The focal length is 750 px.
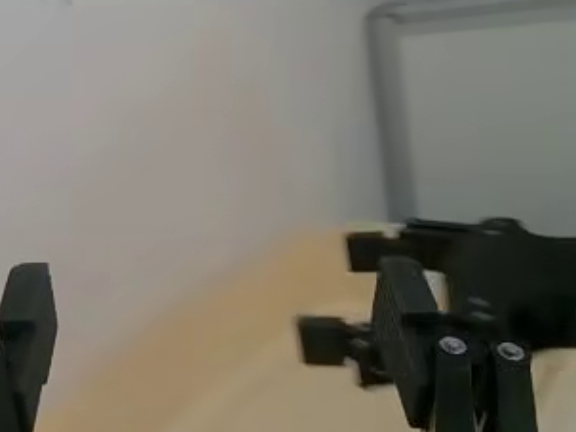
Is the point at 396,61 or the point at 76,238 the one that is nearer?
the point at 76,238

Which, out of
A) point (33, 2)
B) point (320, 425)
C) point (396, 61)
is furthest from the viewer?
point (396, 61)

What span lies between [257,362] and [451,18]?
0.358m

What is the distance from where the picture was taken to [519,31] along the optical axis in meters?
0.686

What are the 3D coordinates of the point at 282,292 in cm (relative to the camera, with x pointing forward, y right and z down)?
(66.0, -0.6, 6.7)

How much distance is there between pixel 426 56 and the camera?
2.417ft

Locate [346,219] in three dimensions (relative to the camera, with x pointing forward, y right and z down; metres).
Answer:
(0.766, 0.057, 0.004)

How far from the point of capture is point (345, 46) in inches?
28.63

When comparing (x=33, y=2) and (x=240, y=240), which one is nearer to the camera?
(x=33, y=2)

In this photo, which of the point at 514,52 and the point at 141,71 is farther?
the point at 514,52

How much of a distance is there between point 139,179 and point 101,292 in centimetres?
8.4

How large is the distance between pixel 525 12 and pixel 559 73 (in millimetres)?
62

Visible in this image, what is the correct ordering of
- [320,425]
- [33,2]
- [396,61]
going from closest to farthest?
[33,2] < [320,425] < [396,61]

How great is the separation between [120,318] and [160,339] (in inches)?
1.76

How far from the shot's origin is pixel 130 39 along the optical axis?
1.614 feet

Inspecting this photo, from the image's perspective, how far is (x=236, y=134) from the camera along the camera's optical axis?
1.970 feet

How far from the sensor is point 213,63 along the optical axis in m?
0.564

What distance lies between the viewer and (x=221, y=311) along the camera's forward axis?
614mm

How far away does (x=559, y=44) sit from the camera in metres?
0.675

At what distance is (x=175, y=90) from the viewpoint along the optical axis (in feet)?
1.758

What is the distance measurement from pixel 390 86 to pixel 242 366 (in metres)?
0.322

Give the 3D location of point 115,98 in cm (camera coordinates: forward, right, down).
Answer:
(49.0, -11.5, -7.9)

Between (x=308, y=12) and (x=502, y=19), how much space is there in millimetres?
171
